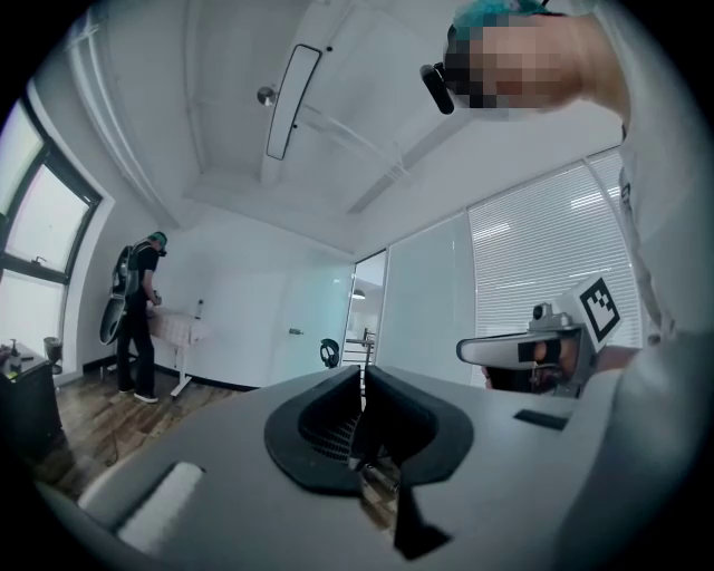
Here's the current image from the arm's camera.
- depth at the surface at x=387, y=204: 247.2 centimetres
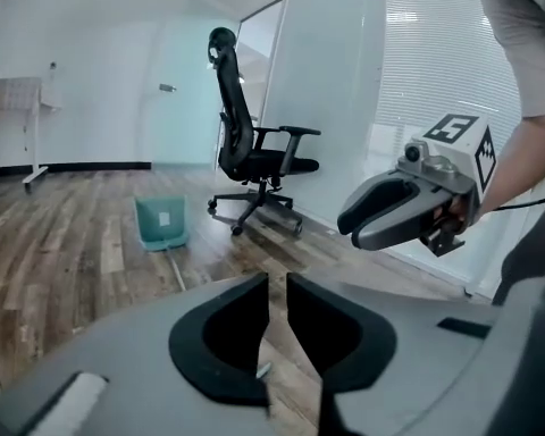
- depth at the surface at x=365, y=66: 81.2 centimetres
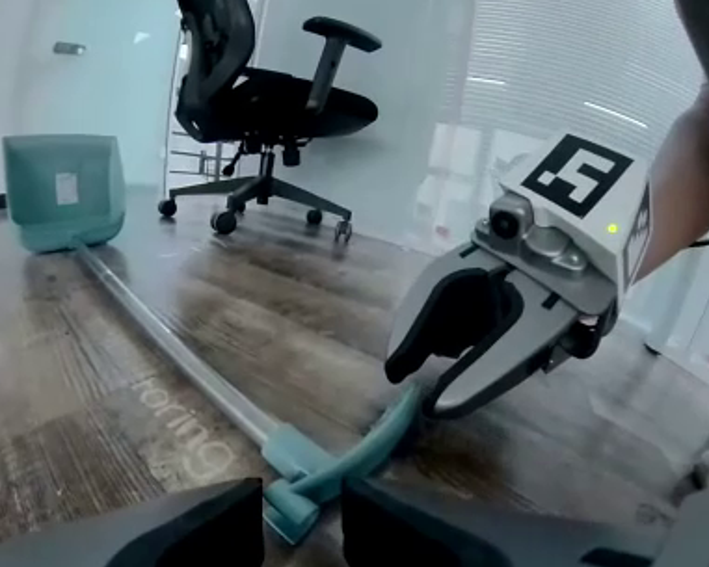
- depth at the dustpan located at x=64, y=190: 39.3 centimetres
